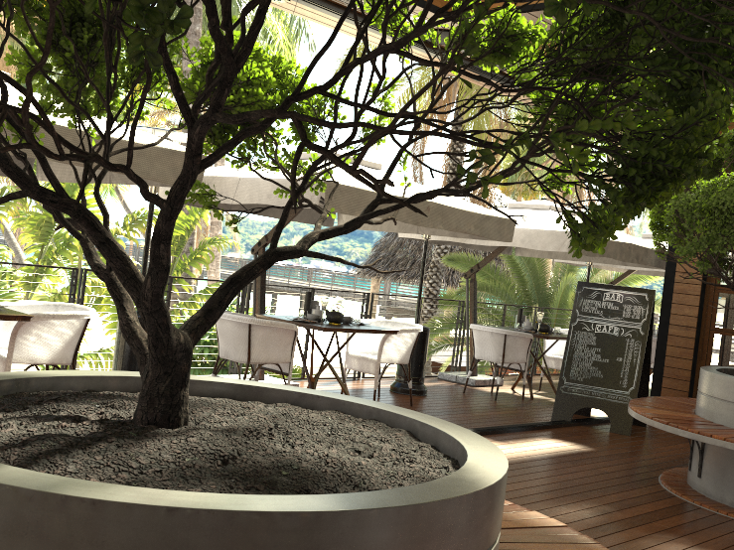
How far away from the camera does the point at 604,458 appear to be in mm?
6954

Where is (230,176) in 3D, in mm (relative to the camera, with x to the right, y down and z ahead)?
(-1082, -787, 7046)

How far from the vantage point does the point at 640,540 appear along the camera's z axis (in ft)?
15.5

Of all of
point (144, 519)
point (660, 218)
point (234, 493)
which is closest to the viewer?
point (144, 519)

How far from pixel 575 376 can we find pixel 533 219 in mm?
1863

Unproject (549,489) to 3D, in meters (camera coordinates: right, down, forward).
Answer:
(1.18, 1.39, 5.67)

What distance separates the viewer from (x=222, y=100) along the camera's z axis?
174 centimetres

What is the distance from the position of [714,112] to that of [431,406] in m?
6.97

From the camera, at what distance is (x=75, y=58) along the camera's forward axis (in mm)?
3087

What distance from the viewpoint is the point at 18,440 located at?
203 centimetres

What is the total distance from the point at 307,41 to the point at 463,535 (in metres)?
25.8

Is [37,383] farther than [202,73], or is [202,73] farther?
[202,73]

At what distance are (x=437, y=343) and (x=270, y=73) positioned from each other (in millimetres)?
13970

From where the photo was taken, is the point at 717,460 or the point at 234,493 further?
the point at 717,460

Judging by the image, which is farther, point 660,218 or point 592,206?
point 660,218

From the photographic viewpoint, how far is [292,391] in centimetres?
305

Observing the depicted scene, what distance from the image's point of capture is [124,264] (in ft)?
7.56

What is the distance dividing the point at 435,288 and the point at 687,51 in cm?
1554

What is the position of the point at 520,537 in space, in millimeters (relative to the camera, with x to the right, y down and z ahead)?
(478, 815, 2724)

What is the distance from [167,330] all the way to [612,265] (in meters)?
10.6

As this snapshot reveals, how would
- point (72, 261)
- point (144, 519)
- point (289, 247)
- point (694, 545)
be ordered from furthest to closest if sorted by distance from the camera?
1. point (72, 261)
2. point (694, 545)
3. point (289, 247)
4. point (144, 519)

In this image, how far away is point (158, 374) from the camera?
88.1 inches

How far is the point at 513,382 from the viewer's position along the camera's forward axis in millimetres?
11420
